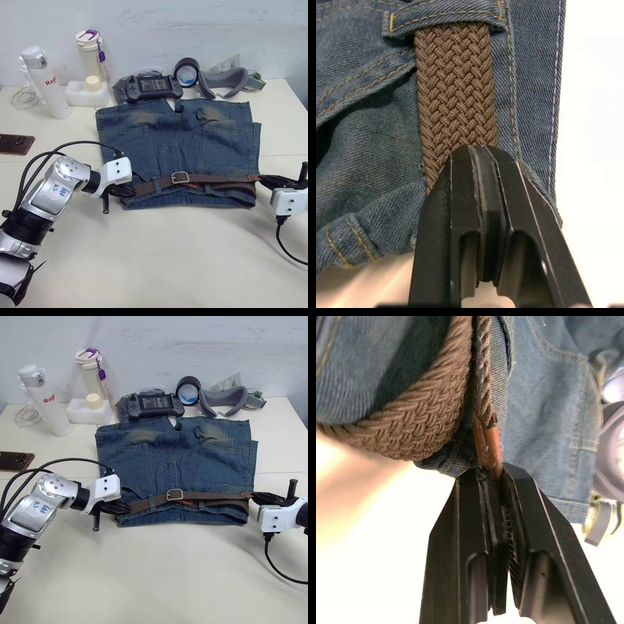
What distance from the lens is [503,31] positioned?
0.104 m

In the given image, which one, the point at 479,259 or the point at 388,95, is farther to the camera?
the point at 388,95

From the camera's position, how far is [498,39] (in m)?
0.103

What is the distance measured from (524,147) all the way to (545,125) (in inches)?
0.54

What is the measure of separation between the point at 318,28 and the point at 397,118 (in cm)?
5.3

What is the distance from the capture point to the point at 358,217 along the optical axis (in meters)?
0.082

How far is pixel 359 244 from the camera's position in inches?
3.04

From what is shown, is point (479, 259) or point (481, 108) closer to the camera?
point (479, 259)

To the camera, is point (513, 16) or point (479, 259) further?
point (513, 16)

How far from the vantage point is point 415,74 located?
0.333 ft

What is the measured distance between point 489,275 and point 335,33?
0.104 meters

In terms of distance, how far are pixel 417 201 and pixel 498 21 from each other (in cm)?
7.6

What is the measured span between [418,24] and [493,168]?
6.4 centimetres

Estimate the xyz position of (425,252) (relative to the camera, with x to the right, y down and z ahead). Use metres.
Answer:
(-0.010, 0.021, 0.054)

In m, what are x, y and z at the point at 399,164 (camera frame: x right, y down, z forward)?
(-0.027, 0.004, 0.096)

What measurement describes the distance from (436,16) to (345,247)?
0.284 ft

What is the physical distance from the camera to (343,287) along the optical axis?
0.089 meters

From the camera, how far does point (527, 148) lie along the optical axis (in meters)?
0.104

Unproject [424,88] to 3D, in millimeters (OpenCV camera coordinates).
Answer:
(-18, -26, 98)

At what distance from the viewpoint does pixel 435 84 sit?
0.320 feet

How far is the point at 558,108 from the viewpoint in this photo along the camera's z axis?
4.34 inches
